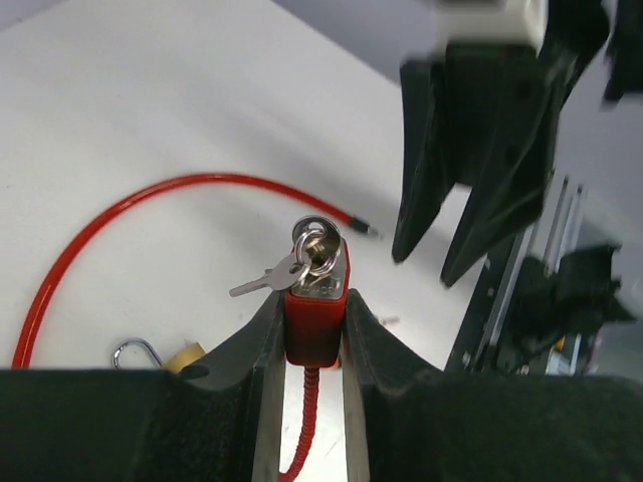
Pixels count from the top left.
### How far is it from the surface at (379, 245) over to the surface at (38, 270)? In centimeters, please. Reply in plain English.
Measured point to point, the surface at (379, 245) and the surface at (38, 270) are 38.5 cm apart.

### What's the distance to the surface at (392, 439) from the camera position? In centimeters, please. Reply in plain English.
The distance from the camera to the surface at (392, 439) is 5.1 cm.

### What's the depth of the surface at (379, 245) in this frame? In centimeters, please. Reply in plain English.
The surface at (379, 245) is at a depth of 52.1 cm.

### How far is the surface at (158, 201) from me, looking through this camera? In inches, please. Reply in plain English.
The camera is separated from the surface at (158, 201) by 18.0 in.

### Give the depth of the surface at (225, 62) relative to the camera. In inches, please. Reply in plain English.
From where the picture was taken, the surface at (225, 62) is about 22.9 in away.

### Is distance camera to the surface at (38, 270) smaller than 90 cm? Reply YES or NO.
YES

